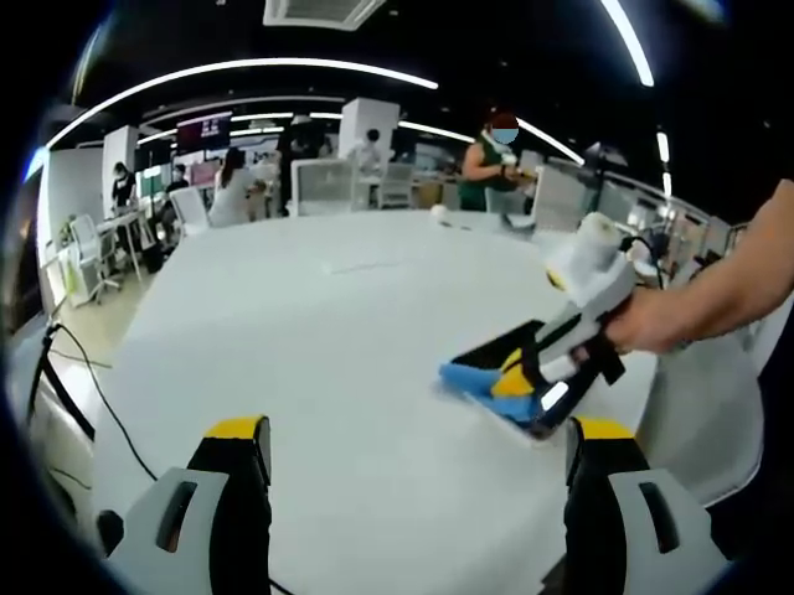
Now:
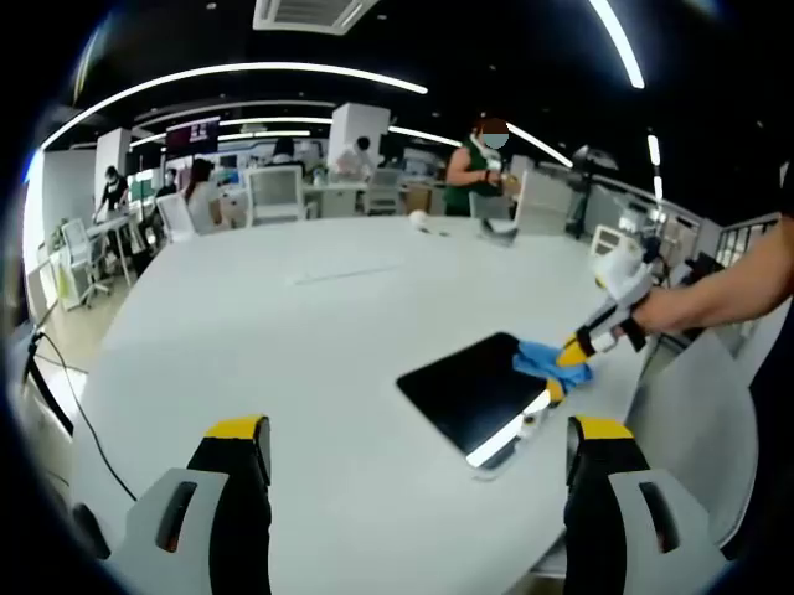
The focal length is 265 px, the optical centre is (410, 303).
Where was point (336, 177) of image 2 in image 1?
[348, 172]
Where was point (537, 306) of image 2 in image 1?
[560, 299]
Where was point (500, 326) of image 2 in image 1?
[530, 316]
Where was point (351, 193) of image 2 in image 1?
[365, 188]
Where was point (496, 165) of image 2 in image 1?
[511, 160]
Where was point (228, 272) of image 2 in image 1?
[255, 263]
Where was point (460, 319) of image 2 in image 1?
[493, 309]
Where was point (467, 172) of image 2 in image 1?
[482, 167]
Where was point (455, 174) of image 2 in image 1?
[472, 168]
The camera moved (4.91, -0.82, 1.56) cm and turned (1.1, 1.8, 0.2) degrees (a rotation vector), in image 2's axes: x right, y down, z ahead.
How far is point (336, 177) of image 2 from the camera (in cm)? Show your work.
In image 1: (348, 172)
Lens distortion: too large to triangulate
Depth by eye ≈ 312.2 cm
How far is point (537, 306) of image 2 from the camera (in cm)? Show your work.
In image 1: (560, 299)
Lens distortion: too large to triangulate
Depth by eye ≈ 55.2 cm
